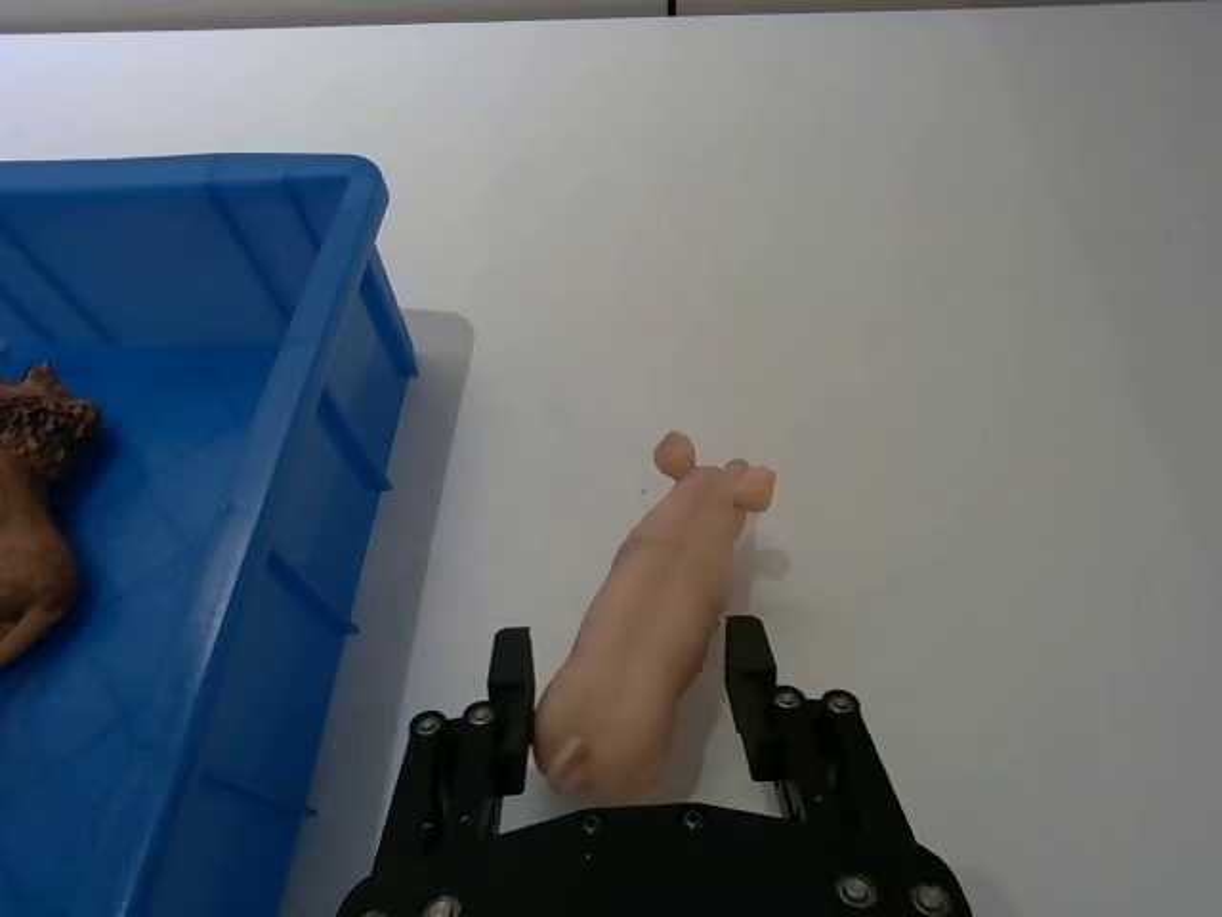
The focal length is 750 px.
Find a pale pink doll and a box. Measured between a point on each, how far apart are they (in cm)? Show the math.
Pale pink doll: at (655, 604), depth: about 17.0 cm
Box: at (289, 478), depth: about 16.8 cm
Difference across the image: about 8.7 cm
Depth difference = 17.0 - 16.8 = 0.2 cm
Distance = sqrt(difference across the image^2 + depth difference^2) = sqrt(8.7^2 + 0.2^2) = 8.7 cm
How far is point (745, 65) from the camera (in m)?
0.37
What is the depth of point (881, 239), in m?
0.30
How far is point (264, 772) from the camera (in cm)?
16.8
